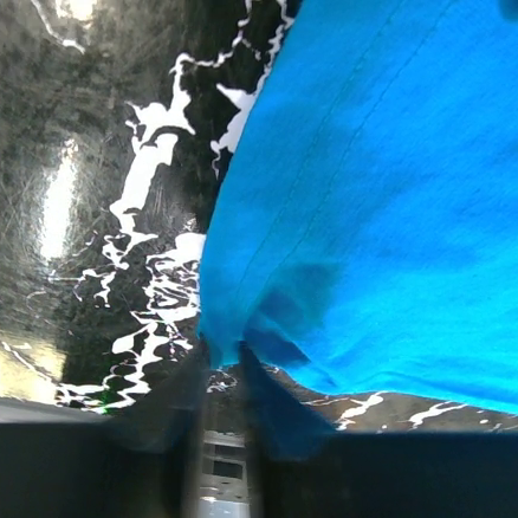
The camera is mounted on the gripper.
Give the lateral move that would center the gripper on the blue cloth at <408, 231>. Answer in cm.
Answer: 4.4 right
